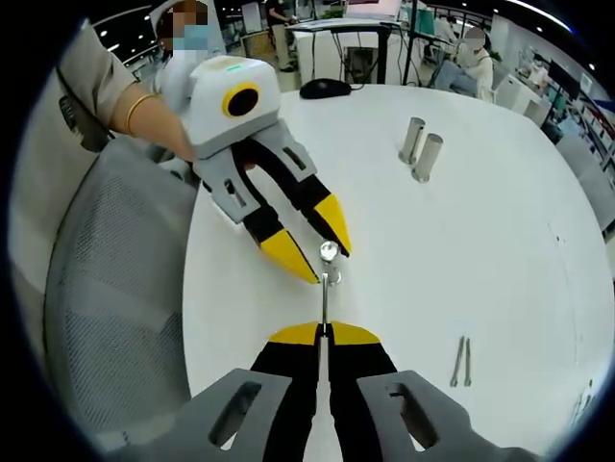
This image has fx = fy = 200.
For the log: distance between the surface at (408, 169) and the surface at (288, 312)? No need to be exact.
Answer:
23 cm
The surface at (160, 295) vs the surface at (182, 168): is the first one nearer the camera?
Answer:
yes
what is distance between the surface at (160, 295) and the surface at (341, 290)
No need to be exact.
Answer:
22 cm
